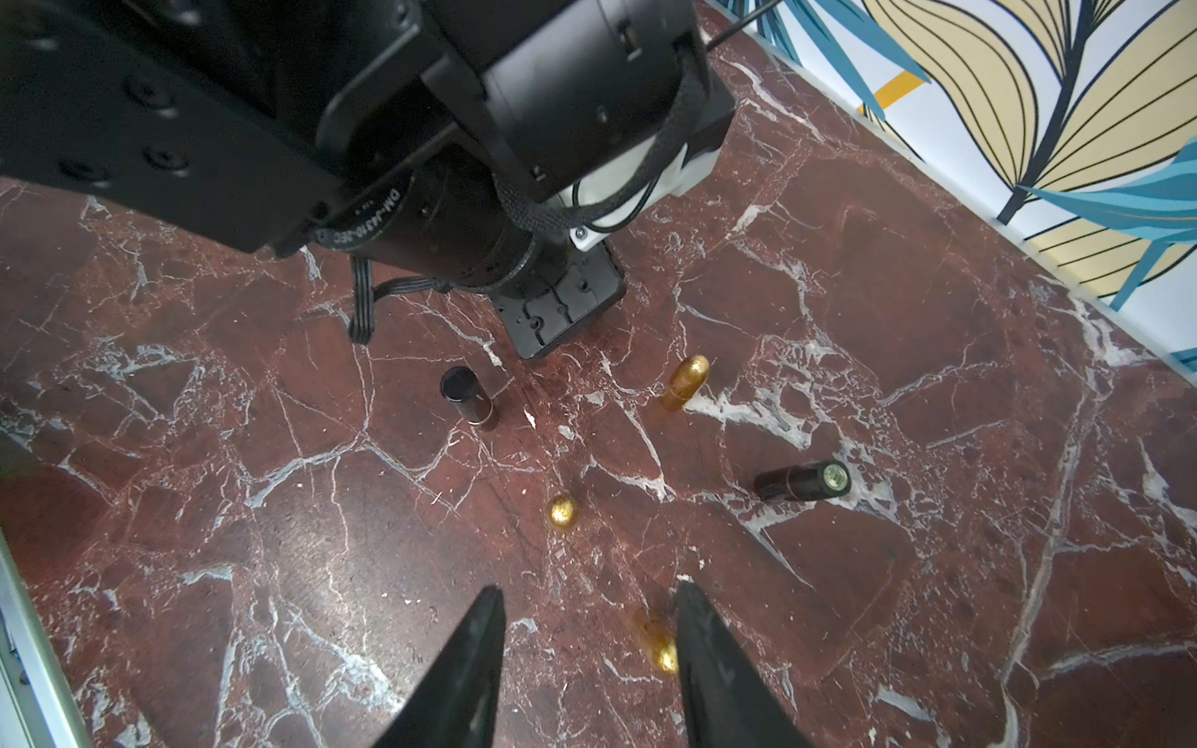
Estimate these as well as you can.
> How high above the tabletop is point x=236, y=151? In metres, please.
0.229m.
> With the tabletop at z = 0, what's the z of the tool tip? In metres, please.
0.193m.
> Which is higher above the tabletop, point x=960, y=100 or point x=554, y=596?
Point x=960, y=100.
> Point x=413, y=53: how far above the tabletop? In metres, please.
0.232m.
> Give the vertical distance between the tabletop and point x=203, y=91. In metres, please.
0.241m.
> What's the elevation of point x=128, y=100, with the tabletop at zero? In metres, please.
0.242m.
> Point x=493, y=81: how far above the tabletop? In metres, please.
0.220m.
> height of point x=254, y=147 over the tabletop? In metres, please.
0.229m.
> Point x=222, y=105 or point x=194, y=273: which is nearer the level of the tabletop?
Point x=194, y=273.
